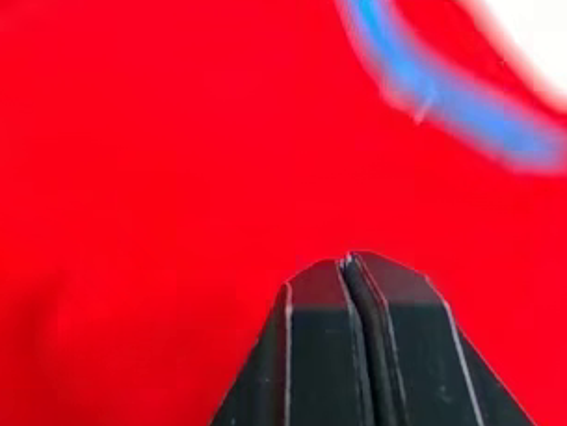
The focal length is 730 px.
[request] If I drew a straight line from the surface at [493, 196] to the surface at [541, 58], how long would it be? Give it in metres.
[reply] ~0.065 meters.
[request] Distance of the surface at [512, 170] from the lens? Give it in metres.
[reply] ~0.212 meters.
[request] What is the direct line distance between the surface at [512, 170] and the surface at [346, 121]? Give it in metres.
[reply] ~0.050 meters.
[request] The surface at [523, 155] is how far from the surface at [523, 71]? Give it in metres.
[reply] ~0.036 meters.
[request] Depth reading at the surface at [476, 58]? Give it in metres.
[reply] ~0.236 meters.
